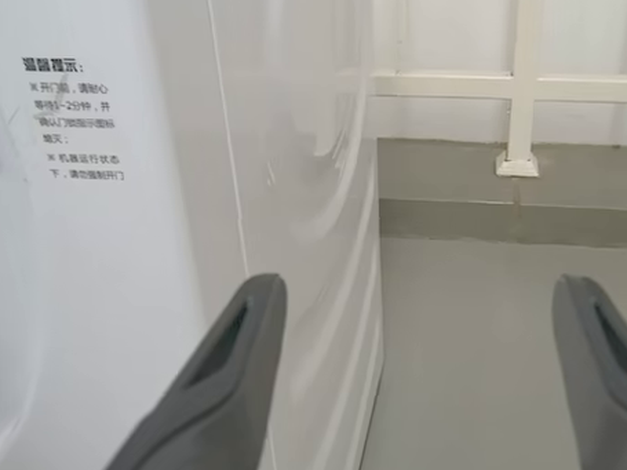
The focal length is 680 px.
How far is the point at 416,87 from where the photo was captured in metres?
1.230

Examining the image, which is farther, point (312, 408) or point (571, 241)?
point (571, 241)

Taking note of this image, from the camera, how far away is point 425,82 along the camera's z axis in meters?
1.221

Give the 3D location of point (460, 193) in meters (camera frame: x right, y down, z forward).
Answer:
(0.257, -0.073, 1.164)

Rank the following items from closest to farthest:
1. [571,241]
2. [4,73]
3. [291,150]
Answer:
[4,73]
[291,150]
[571,241]

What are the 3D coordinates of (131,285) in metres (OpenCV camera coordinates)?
(-0.075, 0.021, 0.292)

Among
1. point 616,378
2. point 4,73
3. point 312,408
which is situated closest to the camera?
point 616,378

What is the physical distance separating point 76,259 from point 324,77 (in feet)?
0.812

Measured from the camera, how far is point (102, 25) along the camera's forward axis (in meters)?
0.241

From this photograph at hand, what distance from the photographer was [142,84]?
24.9 centimetres

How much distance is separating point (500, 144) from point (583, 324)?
1.286m

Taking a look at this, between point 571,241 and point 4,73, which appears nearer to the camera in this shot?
point 4,73

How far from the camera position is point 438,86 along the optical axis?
1.216m

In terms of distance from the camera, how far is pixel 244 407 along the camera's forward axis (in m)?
0.086

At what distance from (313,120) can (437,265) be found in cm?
68.8

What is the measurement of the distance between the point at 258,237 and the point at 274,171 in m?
0.041

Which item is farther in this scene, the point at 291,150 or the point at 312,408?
the point at 312,408

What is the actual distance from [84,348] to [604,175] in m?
1.085

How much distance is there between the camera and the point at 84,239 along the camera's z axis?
0.286 m

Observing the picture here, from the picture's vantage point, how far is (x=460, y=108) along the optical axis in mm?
1309

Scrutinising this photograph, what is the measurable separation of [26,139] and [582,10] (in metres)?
1.146

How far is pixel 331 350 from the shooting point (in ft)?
1.808

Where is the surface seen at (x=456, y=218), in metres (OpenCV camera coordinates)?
(0.247, -0.029, 1.155)
